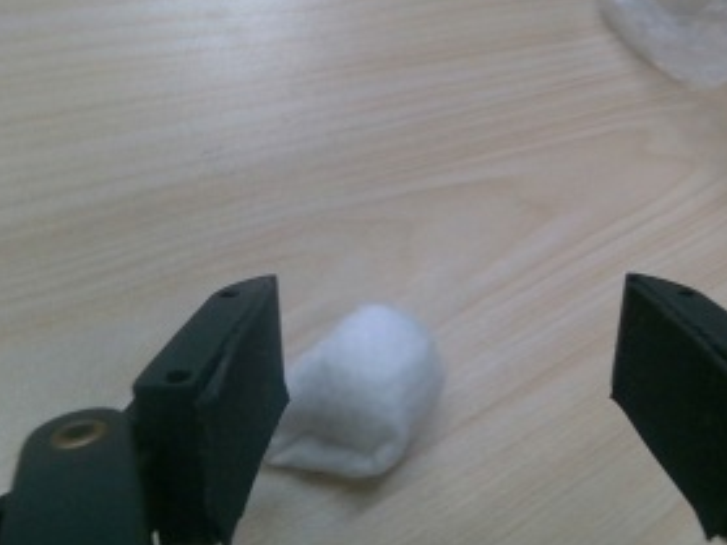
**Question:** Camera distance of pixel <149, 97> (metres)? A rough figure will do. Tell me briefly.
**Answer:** 0.19 metres or so.

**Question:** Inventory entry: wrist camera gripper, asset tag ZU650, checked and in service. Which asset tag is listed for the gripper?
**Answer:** The gripper's asset tag is ZU650.

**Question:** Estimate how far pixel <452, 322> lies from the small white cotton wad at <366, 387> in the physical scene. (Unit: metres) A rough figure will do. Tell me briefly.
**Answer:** Close to 0.05 metres.

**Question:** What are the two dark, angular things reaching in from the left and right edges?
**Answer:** They appear to be the black jaws of a gripper.

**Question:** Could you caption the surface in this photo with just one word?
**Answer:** Woodgrain

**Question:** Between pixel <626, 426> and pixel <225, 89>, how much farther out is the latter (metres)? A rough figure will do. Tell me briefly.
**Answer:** About 0.04 metres.

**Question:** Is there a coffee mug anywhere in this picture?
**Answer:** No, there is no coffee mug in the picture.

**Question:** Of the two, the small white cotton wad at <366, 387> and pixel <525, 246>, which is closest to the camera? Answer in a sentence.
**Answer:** The small white cotton wad at <366, 387> is closer to the camera.

